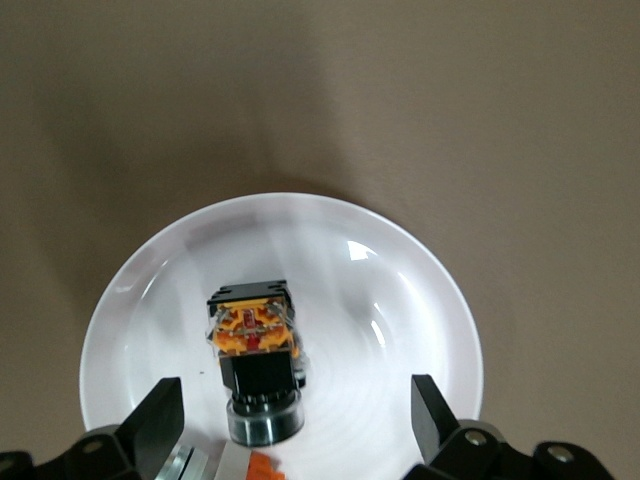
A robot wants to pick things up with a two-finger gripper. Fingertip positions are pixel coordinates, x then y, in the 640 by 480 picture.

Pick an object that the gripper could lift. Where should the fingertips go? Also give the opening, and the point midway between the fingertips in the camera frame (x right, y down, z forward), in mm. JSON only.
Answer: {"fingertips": [[201, 358], [320, 343]], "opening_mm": 57, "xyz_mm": [-29, 52, 184]}

